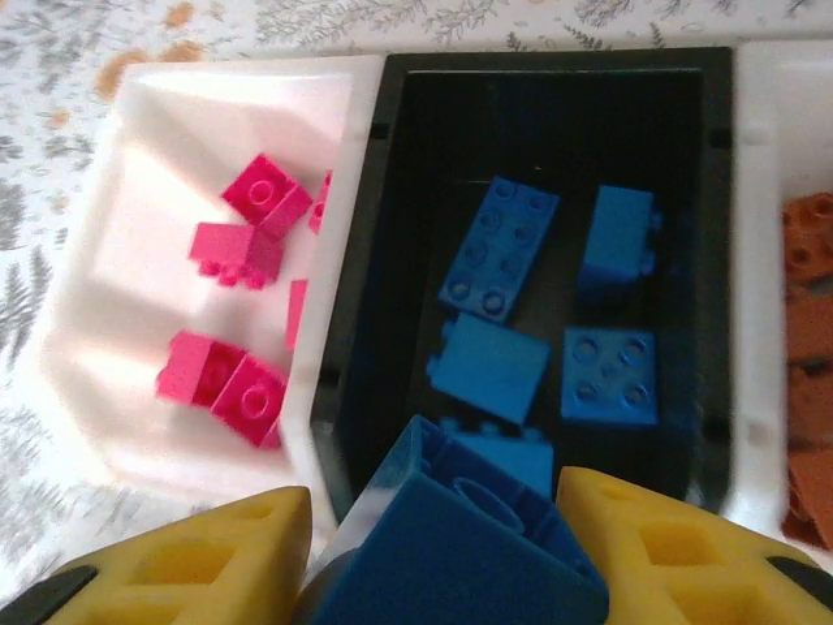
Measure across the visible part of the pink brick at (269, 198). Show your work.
Real size ≈ 3.6 cm
Endpoints: (241, 174), (295, 221)
Size in pixels = √((295 − 241)² + (221 − 174)²) = 72 px
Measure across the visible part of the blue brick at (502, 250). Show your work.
Real size ≈ 3.1 cm
Endpoints: (468, 234), (531, 264)
Size in pixels = √((531 − 468)² + (264 − 234)²) = 70 px
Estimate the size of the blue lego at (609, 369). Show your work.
Real size ≈ 3.3 cm
Endpoints: (609, 330), (609, 423)
Size in pixels = 423 − 330 = 93 px
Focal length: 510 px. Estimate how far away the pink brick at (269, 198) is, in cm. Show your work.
Depth = focal length × real size / size in pixels = 510 × 3.6 / 72 = 25.5 cm
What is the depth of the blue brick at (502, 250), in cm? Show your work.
Depth = focal length × real size / size in pixels = 510 × 3.1 / 70 = 22.6 cm
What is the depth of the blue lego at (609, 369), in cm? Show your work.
Depth = focal length × real size / size in pixels = 510 × 3.3 / 93 = 18.1 cm
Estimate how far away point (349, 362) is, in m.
0.163
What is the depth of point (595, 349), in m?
0.182
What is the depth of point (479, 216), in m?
0.225
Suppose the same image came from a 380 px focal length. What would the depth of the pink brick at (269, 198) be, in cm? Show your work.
Depth = focal length × real size / size in pixels = 380 × 3.6 / 72 = 19.0 cm
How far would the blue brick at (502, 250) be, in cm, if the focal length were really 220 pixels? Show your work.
Depth = focal length × real size / size in pixels = 220 × 3.1 / 70 = 9.7 cm
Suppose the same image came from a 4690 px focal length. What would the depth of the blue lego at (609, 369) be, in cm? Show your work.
Depth = focal length × real size / size in pixels = 4690 × 3.3 / 93 = 166.4 cm
